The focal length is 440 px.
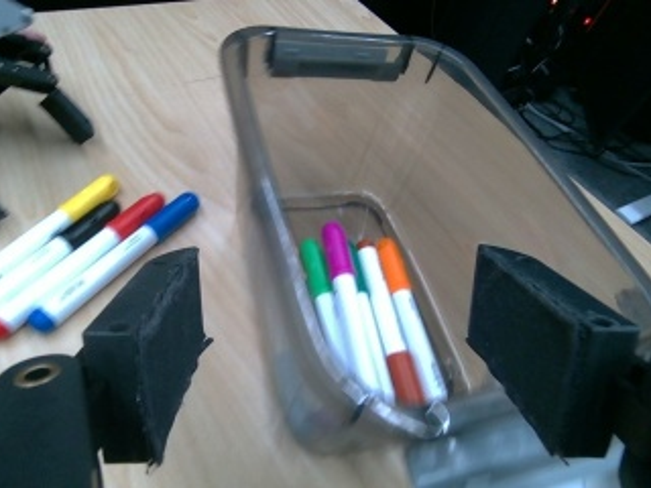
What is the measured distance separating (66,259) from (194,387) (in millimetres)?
112

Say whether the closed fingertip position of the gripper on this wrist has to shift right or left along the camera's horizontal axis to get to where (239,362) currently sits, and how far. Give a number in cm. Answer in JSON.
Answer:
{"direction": "left", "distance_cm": 5.5}

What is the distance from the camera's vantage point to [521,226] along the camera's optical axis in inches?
10.24

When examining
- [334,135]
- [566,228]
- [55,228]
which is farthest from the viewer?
[334,135]

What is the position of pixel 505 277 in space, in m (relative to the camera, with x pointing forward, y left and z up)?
(0.089, -0.035, -0.007)

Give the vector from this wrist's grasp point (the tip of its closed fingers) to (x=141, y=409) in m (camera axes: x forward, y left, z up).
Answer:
(-0.047, 0.030, -0.017)

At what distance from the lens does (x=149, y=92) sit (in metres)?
0.40

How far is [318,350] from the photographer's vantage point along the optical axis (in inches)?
5.60

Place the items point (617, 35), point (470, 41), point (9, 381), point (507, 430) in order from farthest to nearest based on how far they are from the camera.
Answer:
point (617, 35) > point (470, 41) > point (507, 430) > point (9, 381)

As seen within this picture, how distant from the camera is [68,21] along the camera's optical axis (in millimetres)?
436

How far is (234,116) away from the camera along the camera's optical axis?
8.04 inches

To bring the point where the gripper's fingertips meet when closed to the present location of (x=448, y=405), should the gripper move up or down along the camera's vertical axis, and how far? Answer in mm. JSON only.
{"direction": "down", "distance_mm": 42}

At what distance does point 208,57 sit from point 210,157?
15.4 centimetres

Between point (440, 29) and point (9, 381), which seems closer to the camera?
point (9, 381)

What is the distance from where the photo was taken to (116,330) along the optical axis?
0.217ft

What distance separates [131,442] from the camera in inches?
2.62

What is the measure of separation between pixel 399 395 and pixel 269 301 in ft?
0.31

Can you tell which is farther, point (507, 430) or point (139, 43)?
point (139, 43)

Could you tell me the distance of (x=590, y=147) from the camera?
1.81m

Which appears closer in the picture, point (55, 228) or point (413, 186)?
point (55, 228)

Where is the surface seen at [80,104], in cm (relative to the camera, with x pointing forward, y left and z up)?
(36.6, 21.1, 12.0)

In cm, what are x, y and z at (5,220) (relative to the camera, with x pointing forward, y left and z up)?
(28.2, 21.5, 1.6)

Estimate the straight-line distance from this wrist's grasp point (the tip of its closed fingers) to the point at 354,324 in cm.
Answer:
16.4

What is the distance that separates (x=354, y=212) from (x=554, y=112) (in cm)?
192.5

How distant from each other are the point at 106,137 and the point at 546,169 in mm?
320

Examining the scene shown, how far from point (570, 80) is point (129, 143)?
84.64 inches

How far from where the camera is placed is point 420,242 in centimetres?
34.6
